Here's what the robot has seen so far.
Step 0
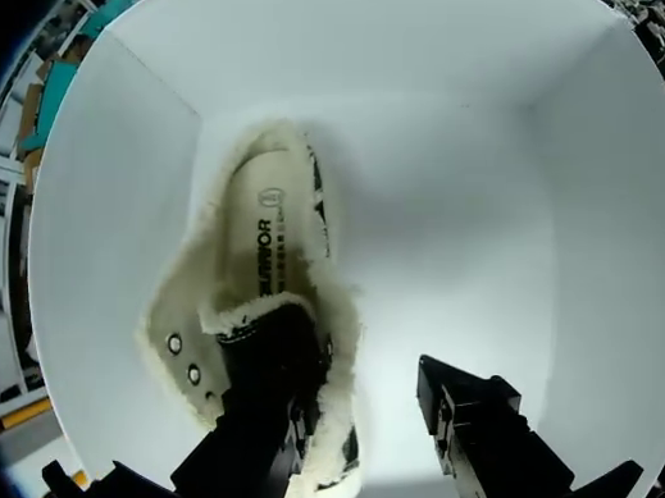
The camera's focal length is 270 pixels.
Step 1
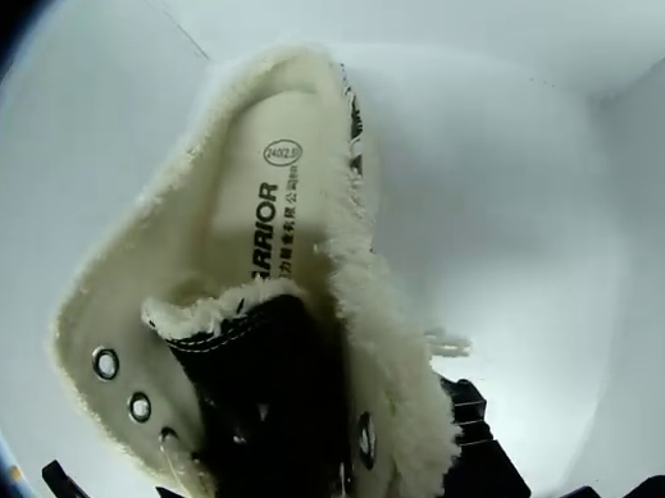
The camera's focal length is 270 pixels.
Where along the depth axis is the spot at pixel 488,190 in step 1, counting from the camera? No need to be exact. Estimated at 115 mm.
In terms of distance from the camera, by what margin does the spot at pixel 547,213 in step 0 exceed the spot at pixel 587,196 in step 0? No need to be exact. By about 48 mm.
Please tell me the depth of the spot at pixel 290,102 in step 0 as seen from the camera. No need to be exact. Approximately 188 mm.
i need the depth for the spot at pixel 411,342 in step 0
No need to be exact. 171 mm or so.
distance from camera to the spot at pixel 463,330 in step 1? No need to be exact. 115 mm from the camera.
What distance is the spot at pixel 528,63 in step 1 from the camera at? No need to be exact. Its depth is about 110 mm.
